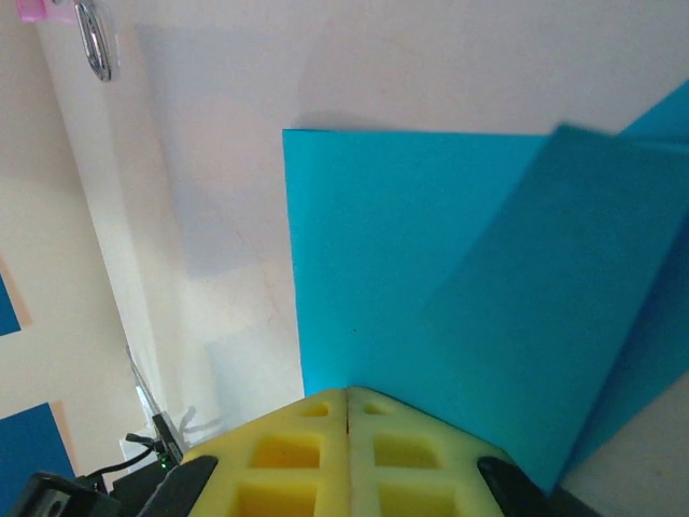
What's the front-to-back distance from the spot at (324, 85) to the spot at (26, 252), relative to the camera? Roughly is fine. 20 inches
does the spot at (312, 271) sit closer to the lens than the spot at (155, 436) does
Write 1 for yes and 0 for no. 1
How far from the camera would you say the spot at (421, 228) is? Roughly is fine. 3 inches
